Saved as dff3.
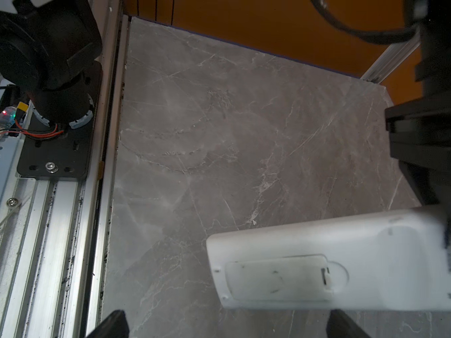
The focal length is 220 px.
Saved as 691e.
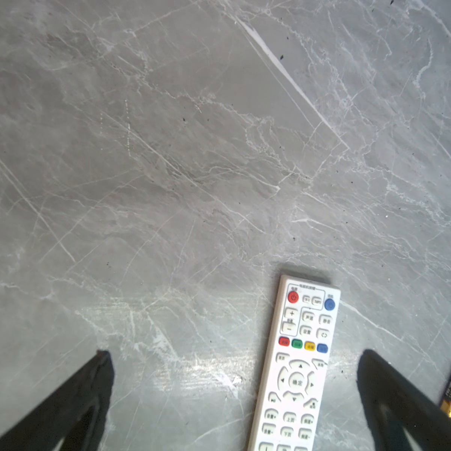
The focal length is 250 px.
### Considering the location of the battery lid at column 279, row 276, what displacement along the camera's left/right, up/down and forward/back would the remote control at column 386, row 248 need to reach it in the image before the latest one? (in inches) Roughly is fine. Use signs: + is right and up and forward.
(-2, -1, 1)

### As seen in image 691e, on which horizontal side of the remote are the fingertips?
left

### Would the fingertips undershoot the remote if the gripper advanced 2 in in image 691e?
Yes.

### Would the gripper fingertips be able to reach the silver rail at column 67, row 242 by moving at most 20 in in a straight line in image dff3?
Yes.

